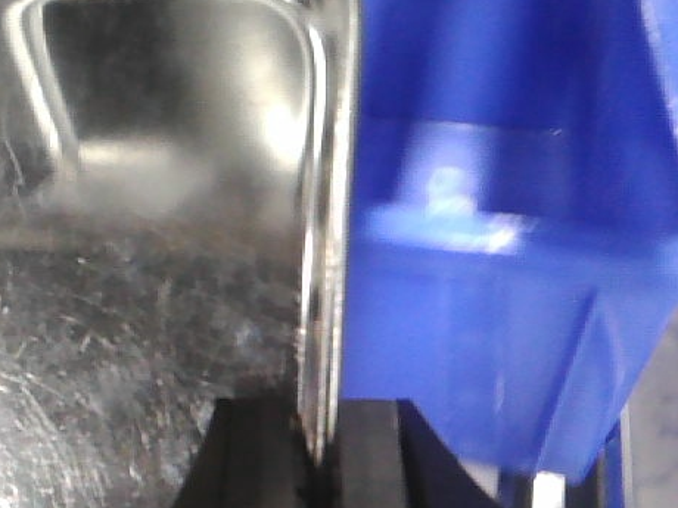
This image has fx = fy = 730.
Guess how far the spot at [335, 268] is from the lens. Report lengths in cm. Approximately 13.3 cm.
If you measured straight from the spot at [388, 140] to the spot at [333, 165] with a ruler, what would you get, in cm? Around 45.4 cm, point to point.
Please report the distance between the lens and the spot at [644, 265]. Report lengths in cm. It's about 24.8 cm away.
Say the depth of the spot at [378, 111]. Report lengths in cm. Maybe 61.0 cm.
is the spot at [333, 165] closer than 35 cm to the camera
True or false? true
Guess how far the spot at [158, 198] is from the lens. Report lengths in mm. Roughly 184 mm.
